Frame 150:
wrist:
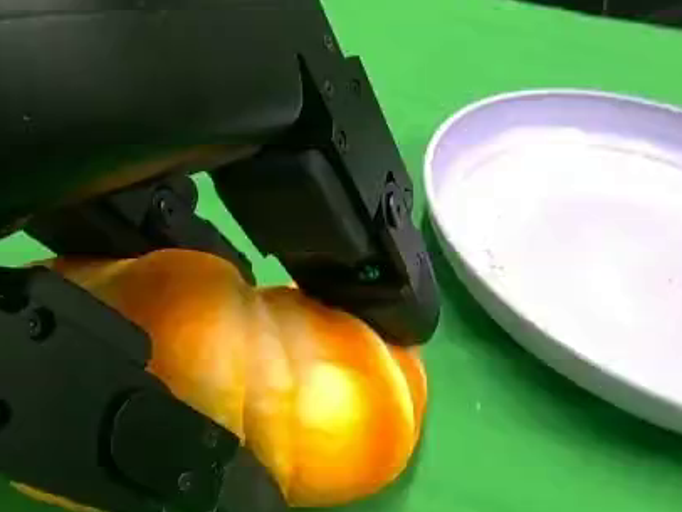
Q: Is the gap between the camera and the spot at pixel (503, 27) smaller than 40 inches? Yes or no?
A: yes
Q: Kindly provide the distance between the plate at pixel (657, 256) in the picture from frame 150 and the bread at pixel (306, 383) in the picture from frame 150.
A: 6.8 inches
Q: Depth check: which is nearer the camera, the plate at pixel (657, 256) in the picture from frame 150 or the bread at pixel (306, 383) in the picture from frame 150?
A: the bread
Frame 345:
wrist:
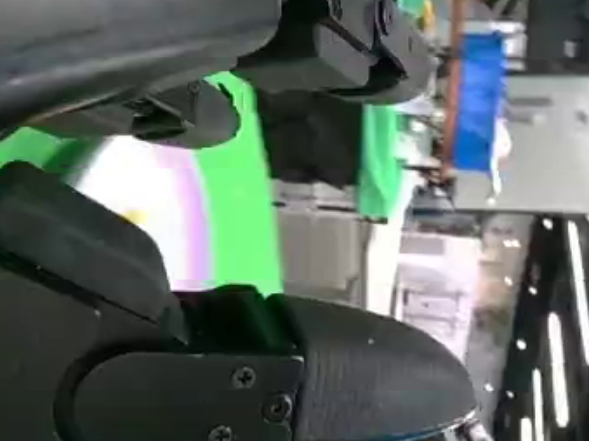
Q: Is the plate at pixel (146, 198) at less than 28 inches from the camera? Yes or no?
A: yes
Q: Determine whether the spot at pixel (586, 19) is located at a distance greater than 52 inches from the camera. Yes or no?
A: yes
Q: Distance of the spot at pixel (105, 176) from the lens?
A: 13.4 inches
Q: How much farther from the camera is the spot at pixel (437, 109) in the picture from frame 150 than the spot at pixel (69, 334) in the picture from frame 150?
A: 9.5 inches
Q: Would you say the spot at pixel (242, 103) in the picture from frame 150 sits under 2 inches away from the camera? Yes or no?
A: no
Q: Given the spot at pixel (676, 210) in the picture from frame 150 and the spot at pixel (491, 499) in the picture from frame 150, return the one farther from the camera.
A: the spot at pixel (676, 210) in the picture from frame 150
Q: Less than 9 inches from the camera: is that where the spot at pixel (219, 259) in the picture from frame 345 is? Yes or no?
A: no
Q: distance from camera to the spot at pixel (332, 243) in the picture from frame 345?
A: 60.5 inches
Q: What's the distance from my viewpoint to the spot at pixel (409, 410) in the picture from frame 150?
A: 5.6 inches
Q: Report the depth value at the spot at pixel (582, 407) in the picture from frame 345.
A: 242.8 inches
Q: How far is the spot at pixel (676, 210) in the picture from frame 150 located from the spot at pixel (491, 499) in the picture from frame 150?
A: 6.7 inches
